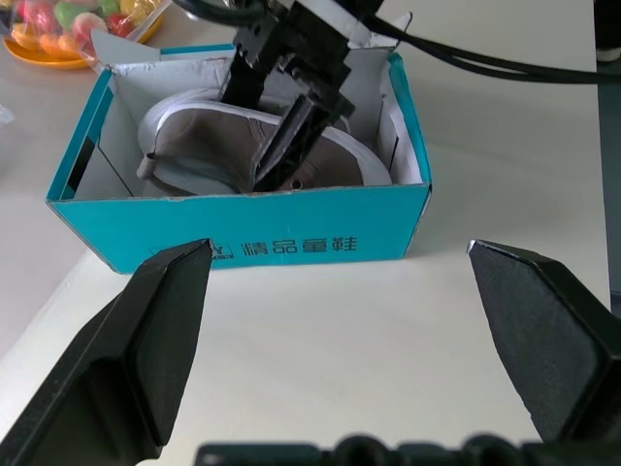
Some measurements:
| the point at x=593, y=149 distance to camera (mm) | 293 |
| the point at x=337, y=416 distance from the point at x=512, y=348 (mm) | 140 |
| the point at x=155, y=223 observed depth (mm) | 213 |
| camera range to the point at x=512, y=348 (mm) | 83 |
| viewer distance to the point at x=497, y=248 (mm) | 89 |
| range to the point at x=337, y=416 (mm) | 200 |
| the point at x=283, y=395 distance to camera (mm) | 207 |
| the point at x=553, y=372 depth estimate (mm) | 70 |
